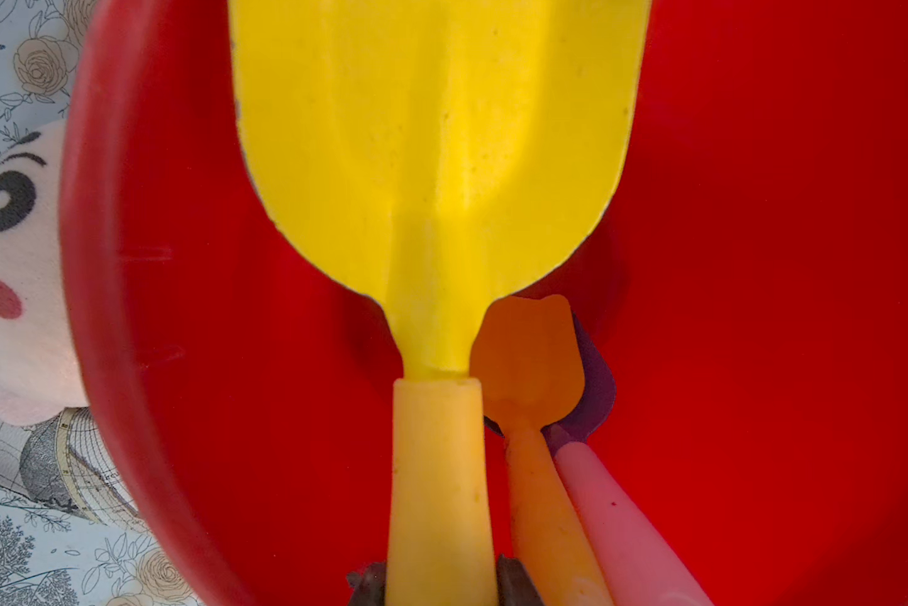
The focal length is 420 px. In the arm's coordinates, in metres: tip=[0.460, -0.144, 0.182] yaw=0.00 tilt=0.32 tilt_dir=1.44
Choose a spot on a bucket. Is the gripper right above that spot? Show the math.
Bucket: pixel (808, 252)
Spot straight below the gripper: (426, 380)
Offset right in the image ≈ 0.122 m
Offset up in the image ≈ 0.069 m
Image right, in the arm's axes = (cos(yaw), sin(yaw)) = (cos(0.00), sin(0.00)) = (1.000, 0.000)
Image up, in the arm's axes = (-sin(yaw), cos(yaw)) = (0.000, 1.000)
Move = offset right × image right + offset up × image up = 0.122 × (1.000, 0.000) + 0.069 × (0.000, 1.000) = (0.122, 0.069) m
Goal = tip + move = (0.460, -0.144) + (0.122, 0.069) = (0.582, -0.075) m
Length of the move = √(0.122² + 0.069²) = 0.140 m
Lined up (within 0.02 m)? 0.140 ≥ 0.02, so no
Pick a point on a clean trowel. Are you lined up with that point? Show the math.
Clean trowel: pixel (434, 123)
Spot straight below the gripper: (426, 380)
Offset right in the image ≈ 0.000 m
Offset up in the image ≈ 0.093 m
Image right, in the arm's axes = (cos(yaw), sin(yaw)) = (cos(0.00), sin(0.00)) = (1.000, 0.000)
Image up, in the arm's axes = (-sin(yaw), cos(yaw)) = (0.000, 1.000)
Move = offset right × image right + offset up × image up = 0.000 × (1.000, 0.000) + 0.093 × (0.000, 1.000) = (0.000, 0.093) m
Goal = tip + move = (0.460, -0.144) + (0.000, 0.093) = (0.460, -0.051) m
Length of the move = √(0.000² + 0.093²) = 0.093 m
Lined up (within 0.02 m)? 0.093 ≥ 0.02, so no
